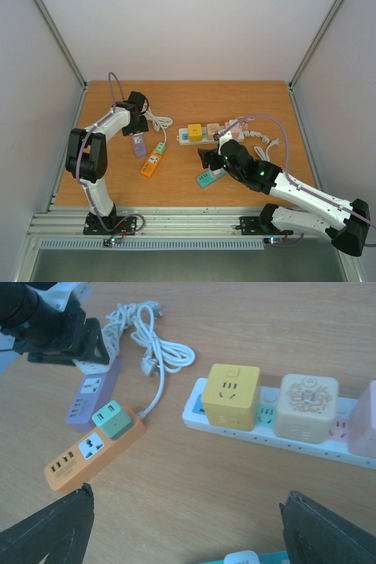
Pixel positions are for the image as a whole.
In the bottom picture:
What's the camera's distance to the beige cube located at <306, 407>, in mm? Approx. 233 mm
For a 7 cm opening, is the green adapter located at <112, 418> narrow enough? Yes
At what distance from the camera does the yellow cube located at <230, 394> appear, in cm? Approx. 26 cm
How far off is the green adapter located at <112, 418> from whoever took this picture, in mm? Approx. 310 mm
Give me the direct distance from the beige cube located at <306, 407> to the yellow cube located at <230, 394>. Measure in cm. Approx. 8 cm
